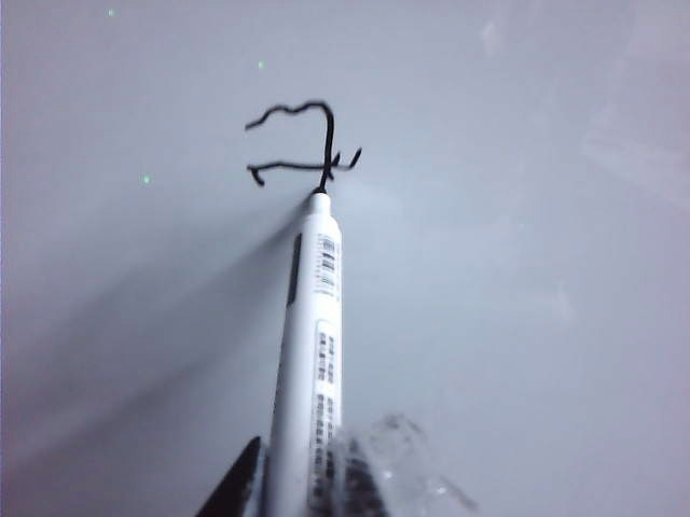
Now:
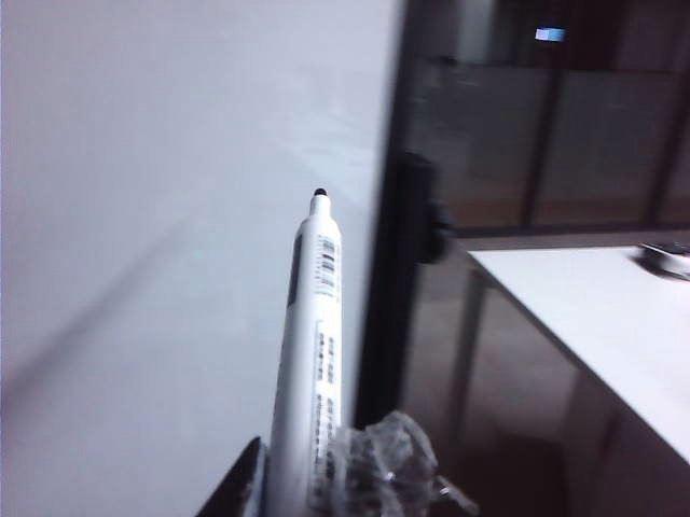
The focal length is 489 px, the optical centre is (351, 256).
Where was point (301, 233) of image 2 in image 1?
moved
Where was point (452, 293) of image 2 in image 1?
out of view
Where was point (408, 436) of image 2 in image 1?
moved
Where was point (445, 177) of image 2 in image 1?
out of view
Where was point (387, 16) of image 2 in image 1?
out of view
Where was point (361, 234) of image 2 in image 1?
out of view
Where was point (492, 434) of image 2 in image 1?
out of view
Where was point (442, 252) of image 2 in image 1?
out of view
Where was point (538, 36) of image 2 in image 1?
out of view
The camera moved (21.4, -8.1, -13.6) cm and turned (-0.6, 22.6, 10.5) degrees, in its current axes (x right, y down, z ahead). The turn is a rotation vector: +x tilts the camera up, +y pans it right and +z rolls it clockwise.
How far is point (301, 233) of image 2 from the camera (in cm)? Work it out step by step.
In image 1: it moved, so can't triangulate
Estimated depth ≈ 14.8 cm
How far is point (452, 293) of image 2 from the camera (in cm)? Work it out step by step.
In image 1: out of view, so can't triangulate
Estimated depth ≈ 254.1 cm
